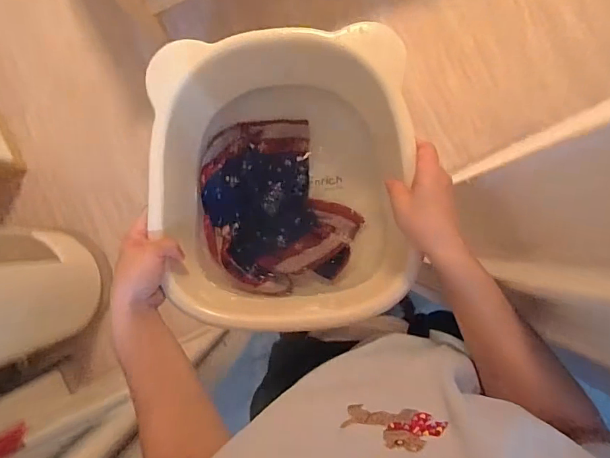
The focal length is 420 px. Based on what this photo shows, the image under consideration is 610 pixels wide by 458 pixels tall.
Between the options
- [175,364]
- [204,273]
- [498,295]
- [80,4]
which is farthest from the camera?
[80,4]

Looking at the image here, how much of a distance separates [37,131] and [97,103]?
9.25 inches

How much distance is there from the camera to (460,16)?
136.5cm

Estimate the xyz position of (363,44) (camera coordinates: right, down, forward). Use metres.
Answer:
(0.066, -0.209, 0.481)

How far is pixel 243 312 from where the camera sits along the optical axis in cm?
49.3

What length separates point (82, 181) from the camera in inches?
58.61

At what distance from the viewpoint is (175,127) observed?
1.684 feet

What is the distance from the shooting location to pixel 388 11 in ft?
4.365

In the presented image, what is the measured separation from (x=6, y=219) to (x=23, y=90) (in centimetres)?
45.1

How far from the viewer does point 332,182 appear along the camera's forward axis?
593 mm

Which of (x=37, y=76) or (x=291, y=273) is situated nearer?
(x=291, y=273)

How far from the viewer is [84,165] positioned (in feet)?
4.871

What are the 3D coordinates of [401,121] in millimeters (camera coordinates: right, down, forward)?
(111, -123, 484)

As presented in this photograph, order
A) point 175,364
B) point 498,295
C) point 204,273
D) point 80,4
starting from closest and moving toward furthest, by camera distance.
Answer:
point 498,295 → point 175,364 → point 204,273 → point 80,4

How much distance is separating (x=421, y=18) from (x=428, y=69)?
0.156 m

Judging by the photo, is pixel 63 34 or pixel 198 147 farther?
pixel 63 34

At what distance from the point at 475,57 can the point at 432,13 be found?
20.8 cm

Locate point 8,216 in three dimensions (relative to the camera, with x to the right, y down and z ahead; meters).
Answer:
(-1.031, -0.043, 1.456)

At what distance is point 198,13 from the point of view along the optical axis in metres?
1.320

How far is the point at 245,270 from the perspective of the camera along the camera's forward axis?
1.848 ft

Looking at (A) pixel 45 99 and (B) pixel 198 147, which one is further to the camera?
(A) pixel 45 99

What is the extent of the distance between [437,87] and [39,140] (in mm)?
1369

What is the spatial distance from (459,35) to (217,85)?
45.62 inches
